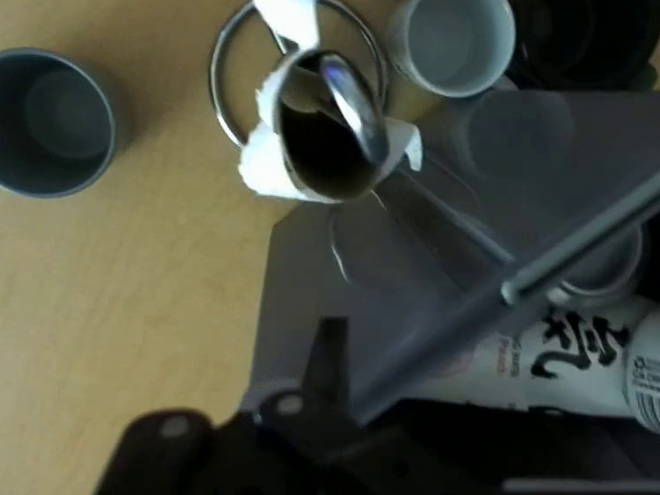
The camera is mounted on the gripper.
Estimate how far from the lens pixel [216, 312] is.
556 mm.
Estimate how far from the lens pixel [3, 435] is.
568 mm.
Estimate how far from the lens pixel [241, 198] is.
530 mm.
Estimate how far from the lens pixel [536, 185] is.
240 mm.
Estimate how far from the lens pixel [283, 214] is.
538 mm.
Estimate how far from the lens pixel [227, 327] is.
562 mm.
